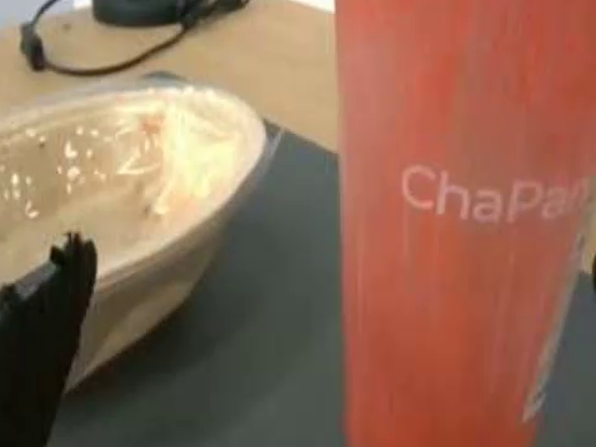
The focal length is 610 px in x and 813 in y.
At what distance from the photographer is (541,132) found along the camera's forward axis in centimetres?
13.4

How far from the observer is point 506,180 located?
13.8 cm

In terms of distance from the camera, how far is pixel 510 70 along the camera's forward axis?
0.419 feet

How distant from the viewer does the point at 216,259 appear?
387mm

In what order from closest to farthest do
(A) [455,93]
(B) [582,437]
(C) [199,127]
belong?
(A) [455,93], (B) [582,437], (C) [199,127]

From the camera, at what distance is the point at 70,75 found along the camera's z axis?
0.642 meters

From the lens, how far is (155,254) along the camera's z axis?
25.6cm

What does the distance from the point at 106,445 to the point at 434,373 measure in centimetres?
18.6

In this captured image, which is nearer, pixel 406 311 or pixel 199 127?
pixel 406 311

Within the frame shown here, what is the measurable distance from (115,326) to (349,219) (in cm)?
15.8

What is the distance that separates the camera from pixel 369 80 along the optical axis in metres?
0.146

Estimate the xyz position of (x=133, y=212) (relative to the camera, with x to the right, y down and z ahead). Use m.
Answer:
(-0.100, -0.005, 0.369)

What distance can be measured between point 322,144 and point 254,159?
0.215 metres

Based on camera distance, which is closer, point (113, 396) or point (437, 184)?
point (437, 184)

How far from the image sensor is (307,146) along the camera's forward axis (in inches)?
19.79

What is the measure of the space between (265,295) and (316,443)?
9.3 cm

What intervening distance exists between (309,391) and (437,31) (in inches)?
8.18

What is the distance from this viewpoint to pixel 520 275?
5.88 inches

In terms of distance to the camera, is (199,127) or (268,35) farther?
(268,35)

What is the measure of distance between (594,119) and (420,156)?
0.039m

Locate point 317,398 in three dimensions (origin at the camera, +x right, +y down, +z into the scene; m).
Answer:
(0.010, 0.068, 0.308)

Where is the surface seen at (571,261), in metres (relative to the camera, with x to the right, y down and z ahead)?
(0.071, 0.008, 0.157)

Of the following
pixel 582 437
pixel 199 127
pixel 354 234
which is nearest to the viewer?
pixel 354 234
